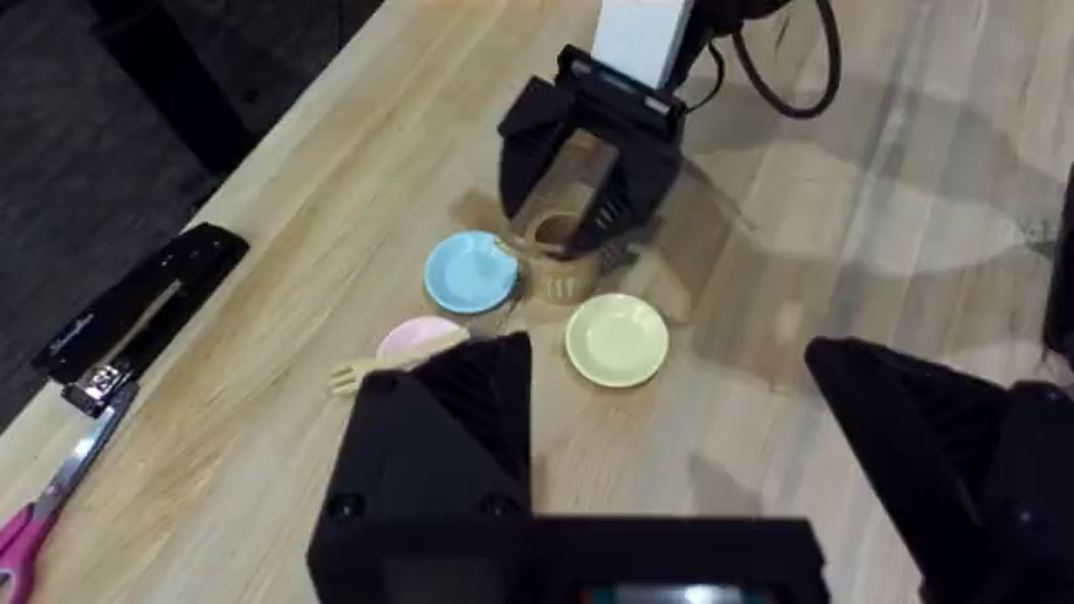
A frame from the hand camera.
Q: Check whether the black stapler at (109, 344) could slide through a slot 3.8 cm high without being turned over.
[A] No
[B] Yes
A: [A] No
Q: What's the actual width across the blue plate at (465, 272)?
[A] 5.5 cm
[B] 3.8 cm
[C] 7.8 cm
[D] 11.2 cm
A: [C] 7.8 cm
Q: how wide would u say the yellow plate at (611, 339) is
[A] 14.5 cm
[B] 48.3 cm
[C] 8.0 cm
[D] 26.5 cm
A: [C] 8.0 cm
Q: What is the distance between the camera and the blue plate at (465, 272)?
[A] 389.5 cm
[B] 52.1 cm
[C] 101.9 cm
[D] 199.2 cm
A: [B] 52.1 cm
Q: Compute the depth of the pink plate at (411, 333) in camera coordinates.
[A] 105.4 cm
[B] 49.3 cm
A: [B] 49.3 cm
